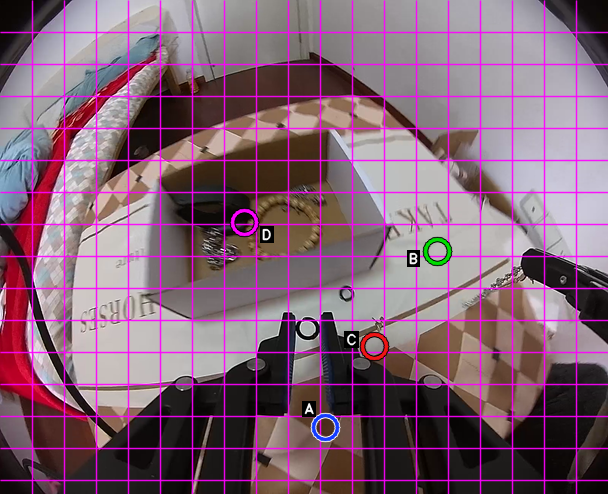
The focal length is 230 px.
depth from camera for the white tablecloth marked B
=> The white tablecloth marked B sits about 21.7 centimeters away.
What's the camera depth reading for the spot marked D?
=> The camera is 22.6 centimeters from the spot marked D.
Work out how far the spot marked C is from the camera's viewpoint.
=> I'd say 18.1 centimeters.
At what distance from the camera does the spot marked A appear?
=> 15.3 centimeters or so.
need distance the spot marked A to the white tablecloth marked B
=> I get 20.0 centimeters.
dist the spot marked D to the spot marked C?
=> Around 16.8 centimeters, point to point.
